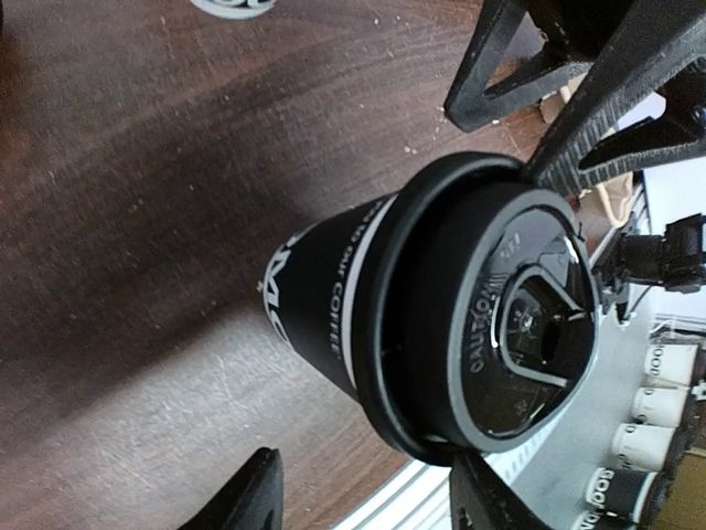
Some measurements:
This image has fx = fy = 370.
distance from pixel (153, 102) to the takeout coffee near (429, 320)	154 millimetres
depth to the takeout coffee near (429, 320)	74 millimetres
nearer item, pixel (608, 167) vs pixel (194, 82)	pixel (608, 167)
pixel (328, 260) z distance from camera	105 millimetres
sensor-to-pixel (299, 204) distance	182 millimetres
